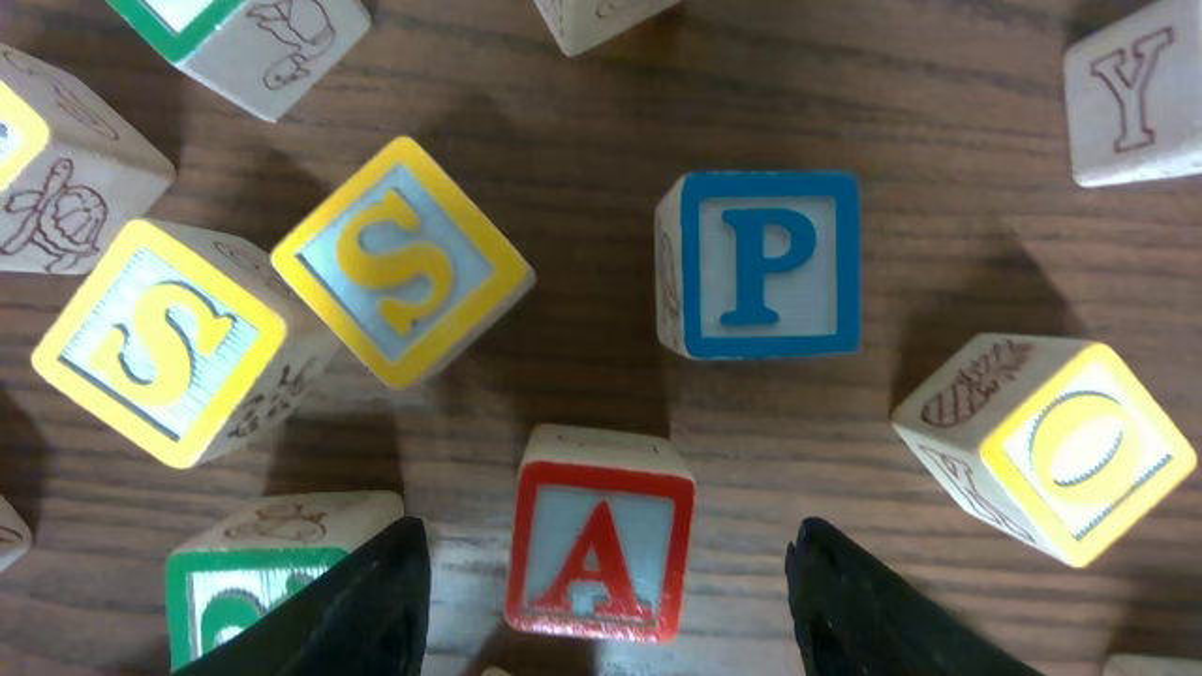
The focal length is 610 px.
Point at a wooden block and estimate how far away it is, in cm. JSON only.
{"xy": [603, 522], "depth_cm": 9.9}
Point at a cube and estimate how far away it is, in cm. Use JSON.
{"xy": [757, 228], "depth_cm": 9.8}
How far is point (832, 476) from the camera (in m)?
0.133
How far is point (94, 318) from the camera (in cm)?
9.4
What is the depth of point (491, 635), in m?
0.130
